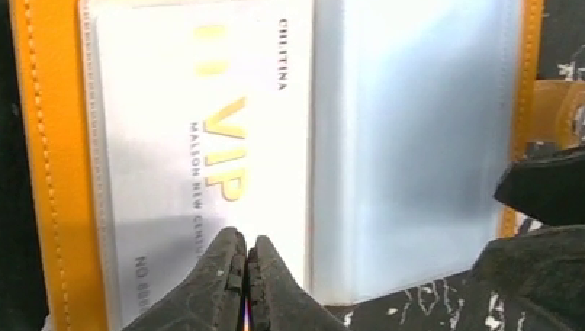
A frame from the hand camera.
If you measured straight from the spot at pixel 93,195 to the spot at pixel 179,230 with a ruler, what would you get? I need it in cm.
2.3 cm
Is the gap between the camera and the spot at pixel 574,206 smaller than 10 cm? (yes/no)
no
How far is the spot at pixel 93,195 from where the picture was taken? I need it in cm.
14.4 cm
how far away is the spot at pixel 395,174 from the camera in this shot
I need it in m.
0.184 m
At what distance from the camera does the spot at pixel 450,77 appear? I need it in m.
0.182 m
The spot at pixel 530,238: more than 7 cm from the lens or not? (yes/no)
yes
